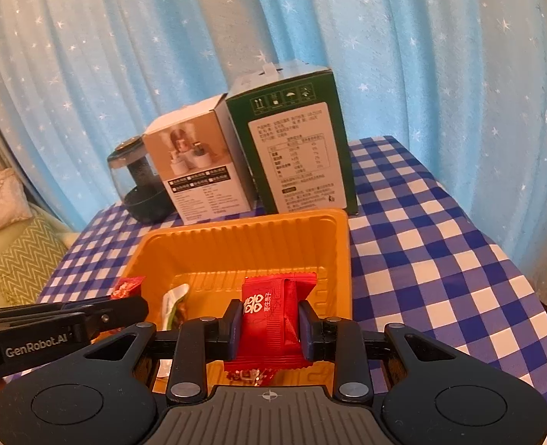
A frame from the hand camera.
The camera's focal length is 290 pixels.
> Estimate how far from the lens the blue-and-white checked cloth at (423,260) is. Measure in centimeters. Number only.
30.0
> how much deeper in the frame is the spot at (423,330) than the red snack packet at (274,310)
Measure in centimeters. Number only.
10.9
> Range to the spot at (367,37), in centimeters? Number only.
46.5
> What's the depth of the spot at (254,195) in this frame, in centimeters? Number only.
50.5
